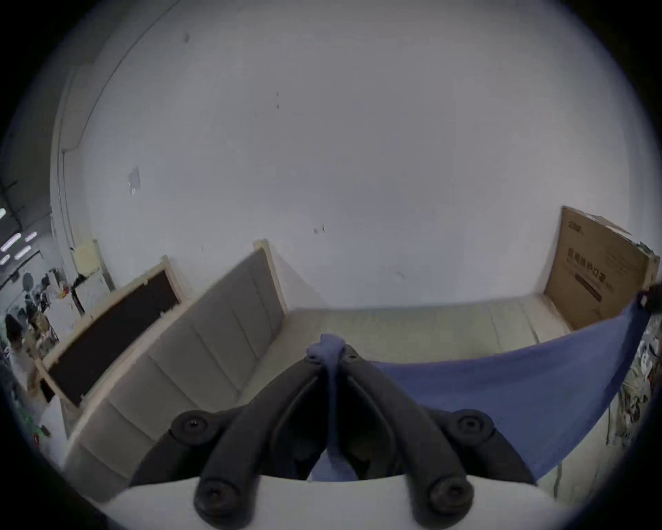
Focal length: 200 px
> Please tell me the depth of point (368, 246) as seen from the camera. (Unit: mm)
It's 789 millimetres away.
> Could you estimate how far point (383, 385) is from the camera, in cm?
I'd estimate 6.8 centimetres.
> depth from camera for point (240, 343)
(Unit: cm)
Maybe 60.9 centimetres.
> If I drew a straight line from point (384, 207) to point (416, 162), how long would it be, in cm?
Roughly 21.6 centimetres in a straight line.
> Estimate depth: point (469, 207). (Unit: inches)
Somewhere near 24.8 inches.
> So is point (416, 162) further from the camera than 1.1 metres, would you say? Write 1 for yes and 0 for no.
0
